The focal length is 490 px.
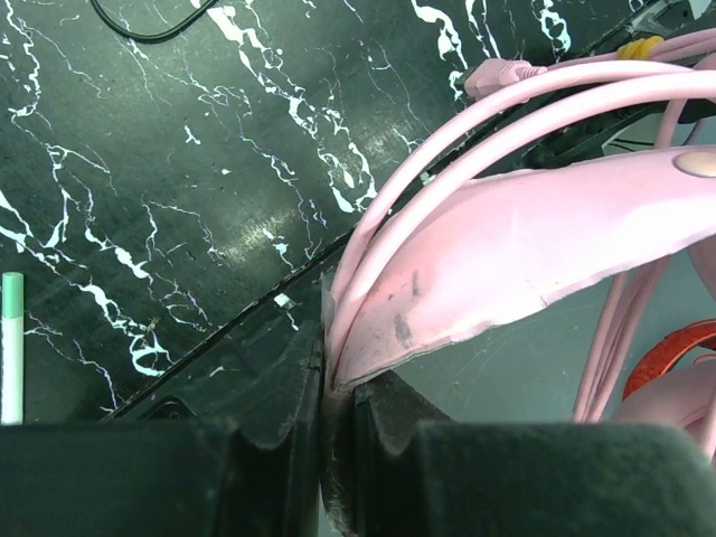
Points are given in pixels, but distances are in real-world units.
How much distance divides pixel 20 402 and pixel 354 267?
1.132 feet

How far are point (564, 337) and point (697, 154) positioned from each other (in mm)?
458

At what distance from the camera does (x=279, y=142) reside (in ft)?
1.231

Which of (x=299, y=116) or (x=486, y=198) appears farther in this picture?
(x=299, y=116)

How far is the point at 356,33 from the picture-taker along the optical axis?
379 mm

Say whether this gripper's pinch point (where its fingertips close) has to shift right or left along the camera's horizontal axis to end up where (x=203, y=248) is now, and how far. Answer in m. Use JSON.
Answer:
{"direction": "left", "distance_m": 0.113}

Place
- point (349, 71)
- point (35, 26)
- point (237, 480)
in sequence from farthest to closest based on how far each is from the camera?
point (349, 71) → point (35, 26) → point (237, 480)

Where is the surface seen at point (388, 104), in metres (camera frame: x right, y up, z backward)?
(0.025, 0.135, -0.401)

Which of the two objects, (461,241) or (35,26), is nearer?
(461,241)

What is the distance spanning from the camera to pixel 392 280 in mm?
109

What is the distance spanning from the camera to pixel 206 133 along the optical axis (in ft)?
1.162

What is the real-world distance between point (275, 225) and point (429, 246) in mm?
293

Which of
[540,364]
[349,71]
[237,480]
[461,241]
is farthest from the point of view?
[540,364]

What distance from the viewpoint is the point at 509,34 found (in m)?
0.428

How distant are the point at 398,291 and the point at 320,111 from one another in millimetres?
307

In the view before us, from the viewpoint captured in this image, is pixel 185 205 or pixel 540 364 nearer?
pixel 185 205

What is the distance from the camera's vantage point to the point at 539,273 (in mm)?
99

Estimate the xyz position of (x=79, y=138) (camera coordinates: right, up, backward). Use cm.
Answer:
(-19.1, 9.0, -32.5)

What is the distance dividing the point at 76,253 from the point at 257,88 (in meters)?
0.178

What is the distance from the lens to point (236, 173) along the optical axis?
36.9 cm

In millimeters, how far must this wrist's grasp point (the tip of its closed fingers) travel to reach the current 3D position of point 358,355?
46

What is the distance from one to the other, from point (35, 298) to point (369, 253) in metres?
0.324

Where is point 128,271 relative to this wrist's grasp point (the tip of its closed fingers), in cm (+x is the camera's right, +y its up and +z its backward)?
(-16.5, 1.7, -20.5)

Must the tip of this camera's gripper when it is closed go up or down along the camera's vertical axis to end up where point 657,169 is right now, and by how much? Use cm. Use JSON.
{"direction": "up", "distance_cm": 4.1}

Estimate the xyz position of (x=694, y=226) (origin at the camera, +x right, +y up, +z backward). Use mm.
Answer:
(68, 9, -99)

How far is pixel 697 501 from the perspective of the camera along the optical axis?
0.102 feet

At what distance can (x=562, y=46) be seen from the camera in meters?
0.451
